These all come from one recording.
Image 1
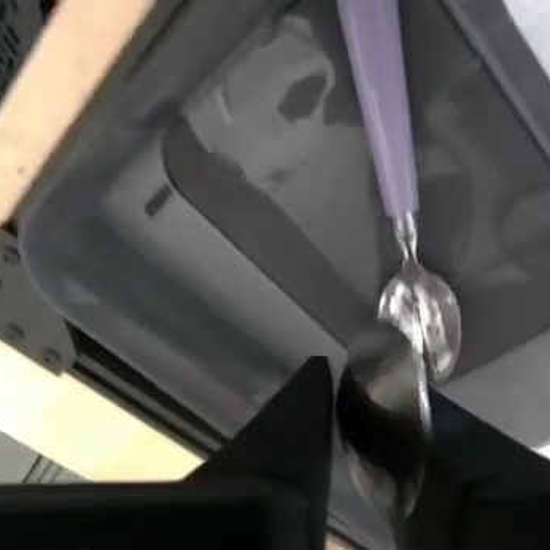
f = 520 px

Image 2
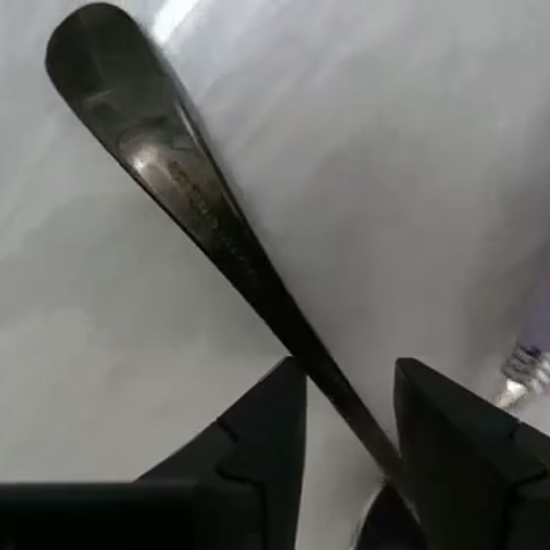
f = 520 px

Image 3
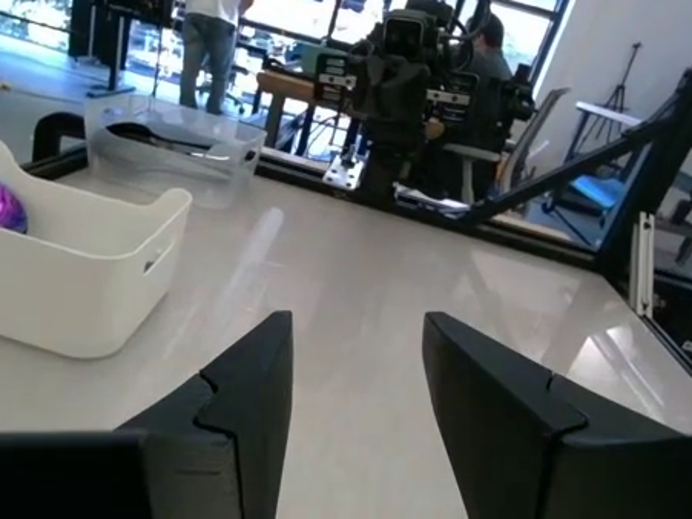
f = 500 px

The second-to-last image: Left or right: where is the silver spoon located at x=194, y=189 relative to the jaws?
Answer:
left
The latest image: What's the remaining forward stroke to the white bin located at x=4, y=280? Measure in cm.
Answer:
~16.9 cm
